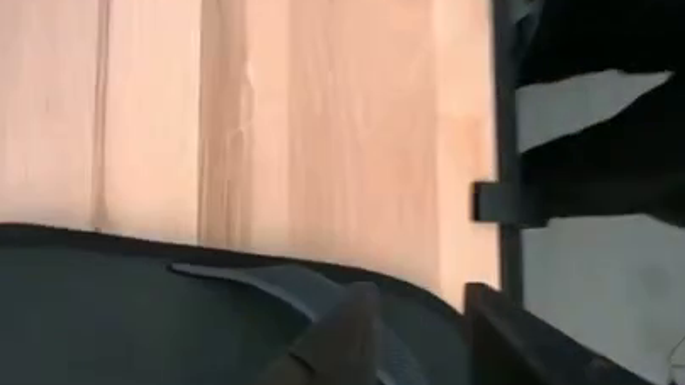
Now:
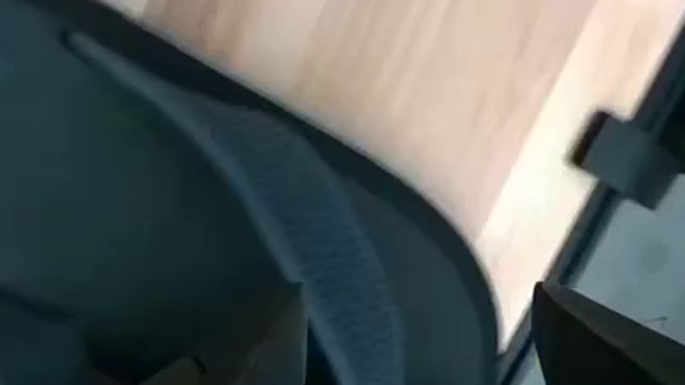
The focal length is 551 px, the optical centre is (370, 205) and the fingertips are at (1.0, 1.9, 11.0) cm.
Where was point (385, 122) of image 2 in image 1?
[352, 244]
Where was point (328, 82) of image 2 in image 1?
[307, 234]
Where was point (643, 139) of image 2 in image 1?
[512, 187]
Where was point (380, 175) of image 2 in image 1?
[365, 275]
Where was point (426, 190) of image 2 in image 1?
[396, 274]
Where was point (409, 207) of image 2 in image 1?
[392, 288]
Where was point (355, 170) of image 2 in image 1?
[349, 278]
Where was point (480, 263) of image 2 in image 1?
[448, 302]
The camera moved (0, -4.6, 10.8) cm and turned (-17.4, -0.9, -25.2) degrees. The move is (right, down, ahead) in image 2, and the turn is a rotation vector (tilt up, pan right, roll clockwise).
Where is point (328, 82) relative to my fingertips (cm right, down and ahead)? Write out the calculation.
In image 1: (307, 234)
Lens distortion: small
Corrected for the turn = (307, 234) rotated by (17.4, 0.9, 25.2) degrees = (344, 40)
Parallax in y = 40 - 82 = -42 px
Pixels from centre = 40 - 205 = -165 px
Depth = (focal length · move down - pixels from centre · move ahead) / parallax = (551 · (-4.6) - (-165) · 10.8) / (-42) = (-2534.6 - (-1782)) / (-42) = -752.6 / (-42) = 17.9 cm
Right of the camera = (x - centre x) · depth / focal length = (328 - 370) · 17.9 / 551 = -1.4 cm
Down from the camera = (y - centre y) · depth / focal length = (82 - 205) · 17.9 / 551 = -4.0 cm
From the fingertips = (right, down, depth) - fingertips = (-1.4, -4.0, 17.9) - (1.0, 1.9, 11.0) = (-2.4, -5.9, 6.9) cm
Would closing now pinch that exact spot? no
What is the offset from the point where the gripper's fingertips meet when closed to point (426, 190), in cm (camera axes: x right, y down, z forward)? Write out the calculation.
In image 1: (396, 274)
Lens distortion: small
Corrected for the turn = (396, 274) rotated by (17.4, 0.9, 25.2) degrees = (409, 117)
Parallax in y = 117 - 190 = -73 px
Pixels from centre = 117 - 205 = -88 px
Depth = (focal length · move down - pixels from centre · move ahead) / parallax = (551 · (-4.6) - (-88) · 10.8) / (-73) = (-2534.6 - (-950.4)) / (-73) = -1584.2 / (-73) = 21.7 cm
Right of the camera = (x - centre x) · depth / focal length = (426 - 370) · 21.7 / 551 = 2.2 cm
Down from the camera = (y - centre y) · depth / focal length = (190 - 205) · 21.7 / 551 = -0.6 cm
From the fingertips = (right, down, depth) - fingertips = (2.2, -0.6, 21.7) - (1.0, 1.9, 11.0) = (1.2, -2.5, 10.7) cm
Would closing now pinch that exact spot? no
